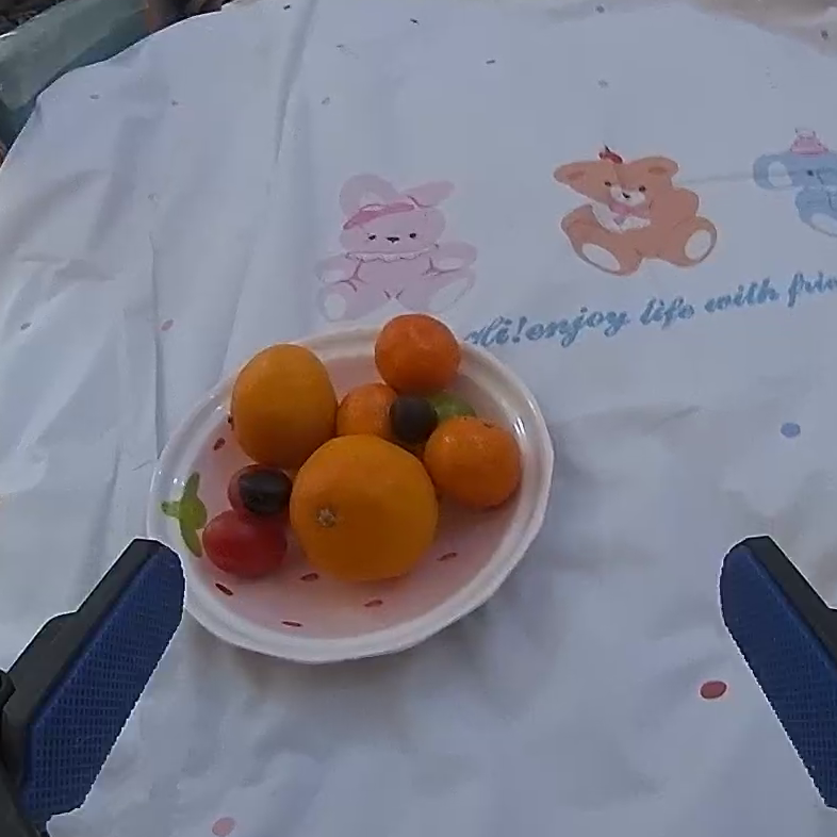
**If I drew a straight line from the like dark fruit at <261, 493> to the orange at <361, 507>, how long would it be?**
5.3 cm

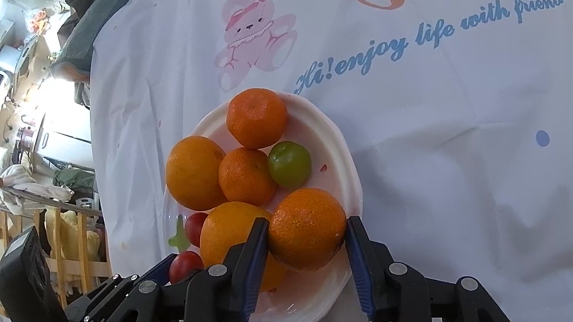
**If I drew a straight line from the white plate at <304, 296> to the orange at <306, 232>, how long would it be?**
7.0 cm

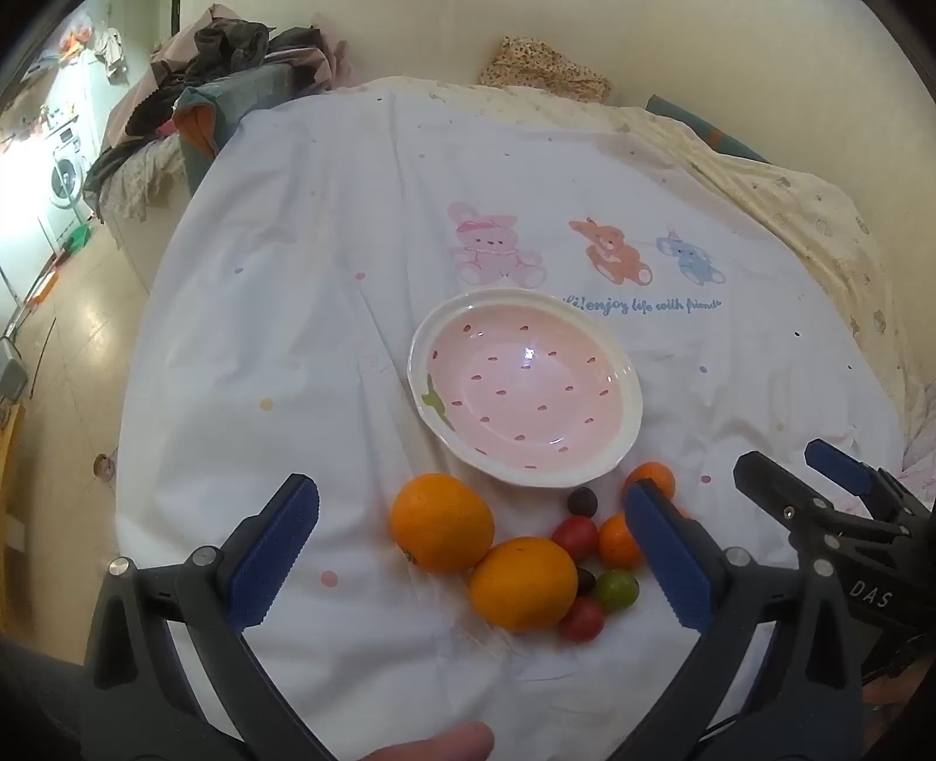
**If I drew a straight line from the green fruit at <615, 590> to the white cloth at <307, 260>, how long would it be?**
39.0 cm

